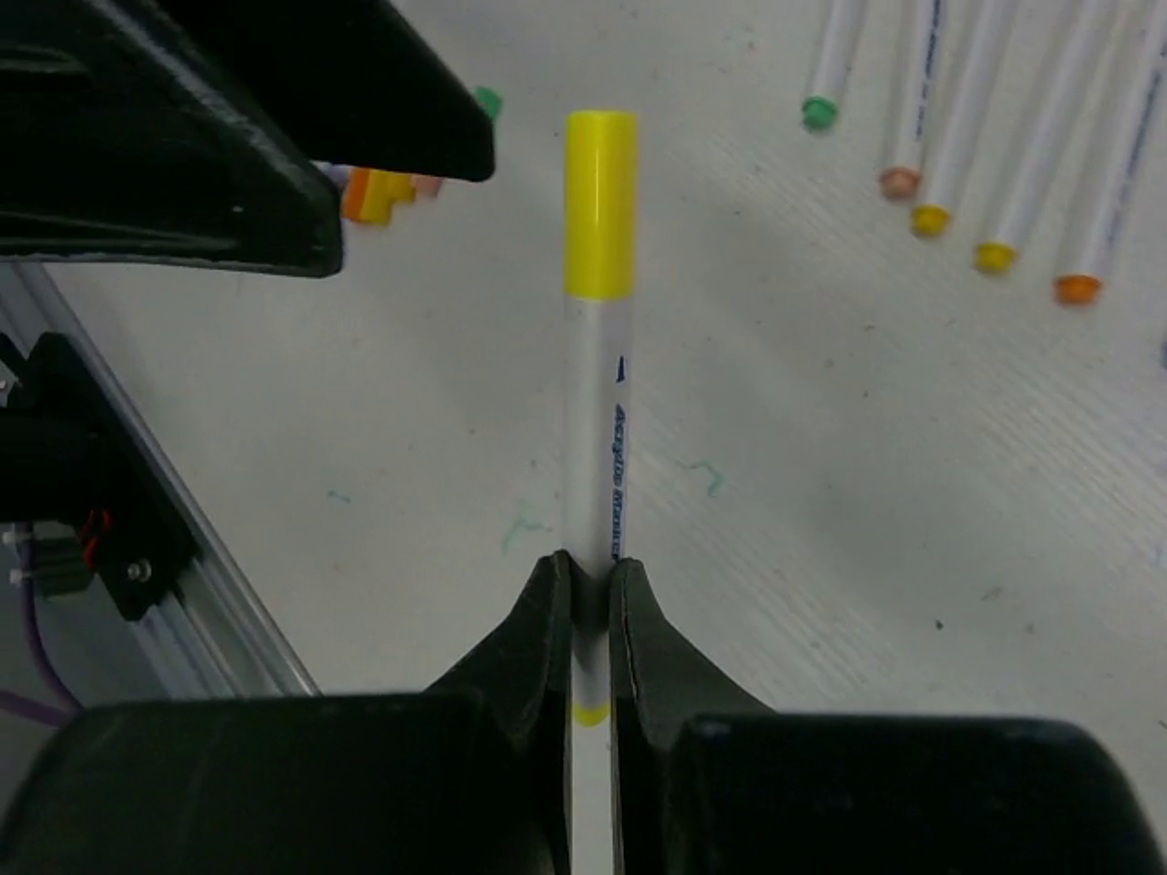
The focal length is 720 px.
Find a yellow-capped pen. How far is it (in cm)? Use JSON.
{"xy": [602, 137], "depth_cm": 11.3}
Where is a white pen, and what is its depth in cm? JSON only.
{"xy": [950, 155], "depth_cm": 24.0}
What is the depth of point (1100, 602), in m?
0.228
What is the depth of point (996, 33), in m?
0.239
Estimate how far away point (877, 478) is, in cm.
25.8
